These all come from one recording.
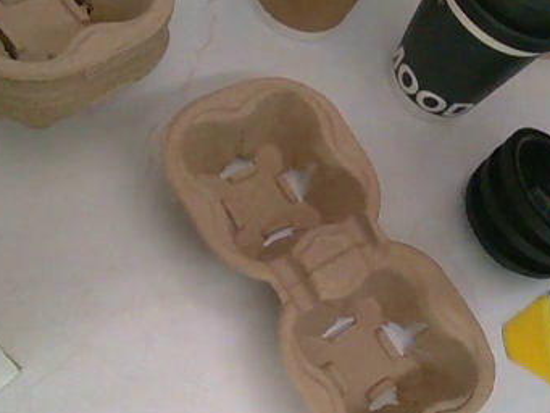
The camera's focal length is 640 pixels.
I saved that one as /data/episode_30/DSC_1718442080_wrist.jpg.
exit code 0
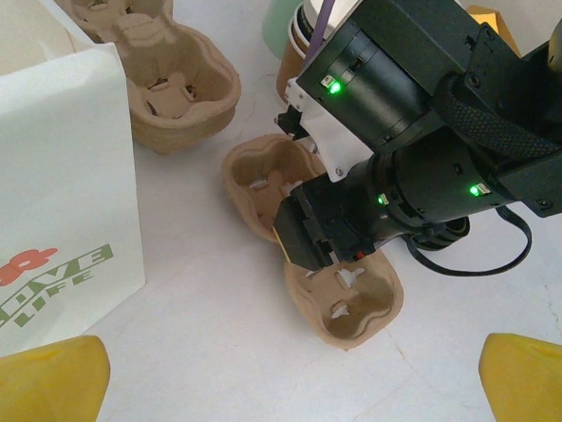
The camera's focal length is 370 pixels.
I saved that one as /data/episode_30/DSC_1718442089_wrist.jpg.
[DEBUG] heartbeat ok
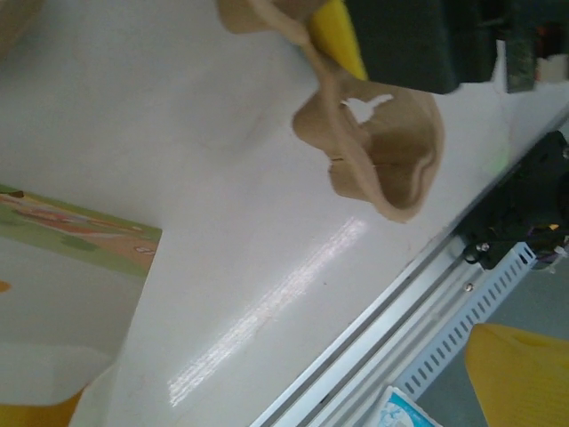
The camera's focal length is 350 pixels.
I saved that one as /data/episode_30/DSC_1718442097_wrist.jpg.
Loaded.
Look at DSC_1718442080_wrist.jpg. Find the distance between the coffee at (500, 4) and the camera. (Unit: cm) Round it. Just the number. 32
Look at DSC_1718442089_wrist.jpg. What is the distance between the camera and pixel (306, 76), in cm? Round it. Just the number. 18
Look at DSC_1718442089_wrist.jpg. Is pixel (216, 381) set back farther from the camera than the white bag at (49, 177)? yes
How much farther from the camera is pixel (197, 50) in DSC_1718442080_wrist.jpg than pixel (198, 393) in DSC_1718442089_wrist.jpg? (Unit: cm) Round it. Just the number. 10
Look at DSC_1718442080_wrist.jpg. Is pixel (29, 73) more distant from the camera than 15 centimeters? yes
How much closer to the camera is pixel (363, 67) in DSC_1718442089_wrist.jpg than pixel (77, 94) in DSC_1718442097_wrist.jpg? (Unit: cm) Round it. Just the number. 12
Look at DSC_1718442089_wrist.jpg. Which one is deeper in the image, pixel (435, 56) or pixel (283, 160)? pixel (283, 160)
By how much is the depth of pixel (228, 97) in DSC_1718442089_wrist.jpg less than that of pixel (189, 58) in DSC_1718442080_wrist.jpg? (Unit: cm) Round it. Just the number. 7
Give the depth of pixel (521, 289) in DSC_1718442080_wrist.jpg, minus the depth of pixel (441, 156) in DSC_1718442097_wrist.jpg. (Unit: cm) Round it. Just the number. 17
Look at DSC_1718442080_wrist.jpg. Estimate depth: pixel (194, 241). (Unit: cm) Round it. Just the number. 35
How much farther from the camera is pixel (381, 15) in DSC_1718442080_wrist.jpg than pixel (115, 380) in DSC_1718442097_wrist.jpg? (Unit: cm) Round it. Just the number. 15
